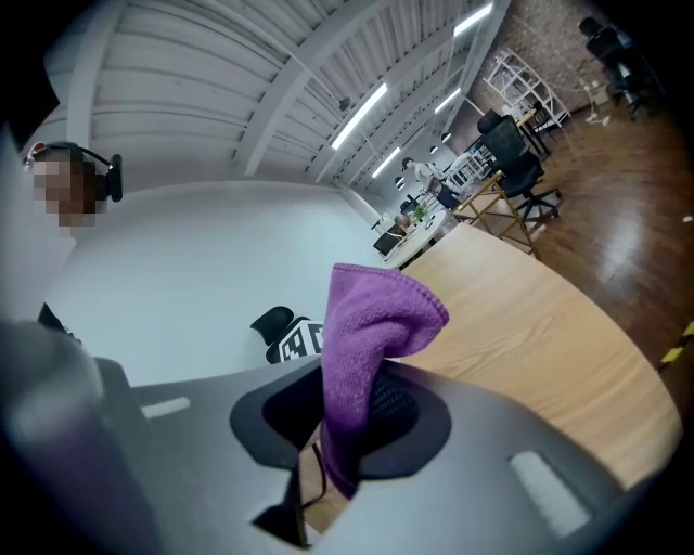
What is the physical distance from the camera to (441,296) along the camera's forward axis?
666 mm

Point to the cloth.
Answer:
[369,326]

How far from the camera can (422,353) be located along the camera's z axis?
515 millimetres
